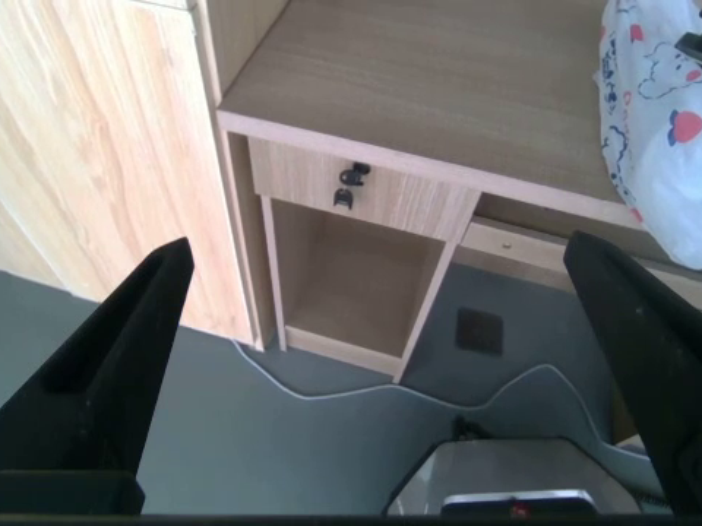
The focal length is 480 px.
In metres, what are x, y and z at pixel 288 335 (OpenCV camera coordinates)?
(-0.132, 0.154, 0.999)

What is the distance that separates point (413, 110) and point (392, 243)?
56.8 centimetres

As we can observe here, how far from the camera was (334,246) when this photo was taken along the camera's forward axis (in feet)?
3.541

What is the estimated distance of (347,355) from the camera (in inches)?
39.81

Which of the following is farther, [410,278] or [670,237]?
[410,278]

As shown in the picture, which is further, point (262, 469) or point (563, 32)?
point (262, 469)

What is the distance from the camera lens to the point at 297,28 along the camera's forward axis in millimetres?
621

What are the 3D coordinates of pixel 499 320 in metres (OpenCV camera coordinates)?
(0.354, 0.140, 1.158)

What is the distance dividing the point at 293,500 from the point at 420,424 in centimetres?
29.8

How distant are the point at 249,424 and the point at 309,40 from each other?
73.2 cm

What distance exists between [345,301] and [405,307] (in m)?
0.126

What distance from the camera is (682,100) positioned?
16.15 inches

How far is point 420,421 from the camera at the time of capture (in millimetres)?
1004

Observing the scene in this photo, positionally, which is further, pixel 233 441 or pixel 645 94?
pixel 233 441

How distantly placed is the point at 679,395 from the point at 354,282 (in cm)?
94.3

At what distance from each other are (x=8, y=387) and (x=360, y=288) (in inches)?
30.63

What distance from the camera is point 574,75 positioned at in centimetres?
62.1

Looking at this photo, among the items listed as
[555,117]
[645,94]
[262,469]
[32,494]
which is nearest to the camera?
[32,494]

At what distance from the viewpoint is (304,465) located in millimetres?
936

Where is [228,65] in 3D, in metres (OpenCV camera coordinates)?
(-0.136, -0.219, 0.525)

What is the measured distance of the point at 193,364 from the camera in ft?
3.384

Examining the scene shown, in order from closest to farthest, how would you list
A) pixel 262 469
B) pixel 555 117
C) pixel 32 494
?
pixel 32 494 → pixel 555 117 → pixel 262 469

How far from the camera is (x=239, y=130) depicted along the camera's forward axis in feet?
1.740
